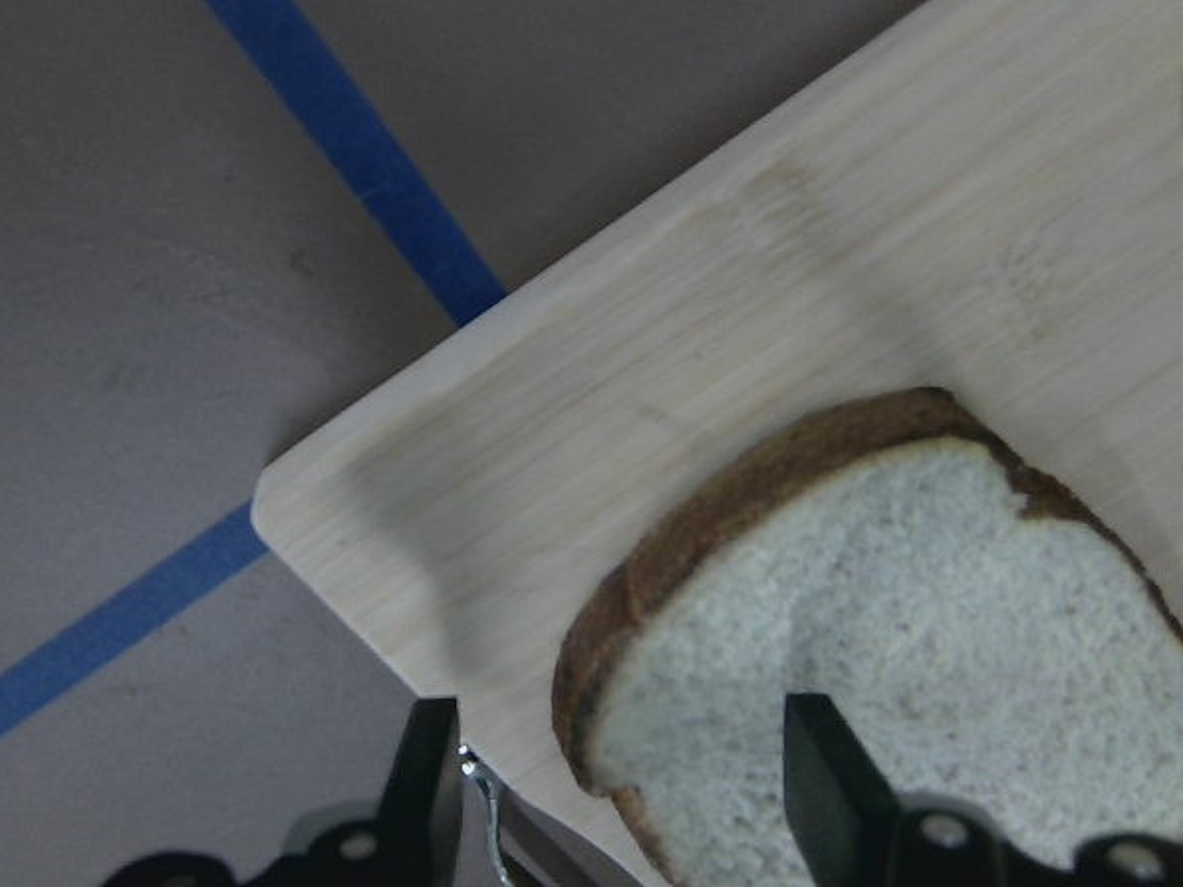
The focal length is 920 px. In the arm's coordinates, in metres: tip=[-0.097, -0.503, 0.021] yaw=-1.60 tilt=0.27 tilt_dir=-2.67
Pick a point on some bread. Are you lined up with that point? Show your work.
Bread: pixel (880, 560)
Going straight down, the gripper lands at: (619, 743)
Gap right in the picture ≈ 0.042 m
Gap up in the picture ≈ 0.033 m
Picture right, in the arm's axes = (cos(yaw), sin(yaw)) = (cos(-1.60), sin(-1.60)) = (-0.029, -1.000)
Picture up, in the arm's axes = (-sin(yaw), cos(yaw)) = (1.000, -0.029)
Move = gap right × picture right + gap up × picture up = 0.042 × (-0.029, -1.000) + 0.033 × (1.000, -0.029) = (0.032, -0.043) m
Target = tip + move = (-0.097, -0.503) + (0.032, -0.043) = (-0.065, -0.546) m
Length of the move = √(0.032² + (-0.043)²) = 0.054 m
Lined up (within 0.02 m)? 0.054 ≥ 0.02, so no
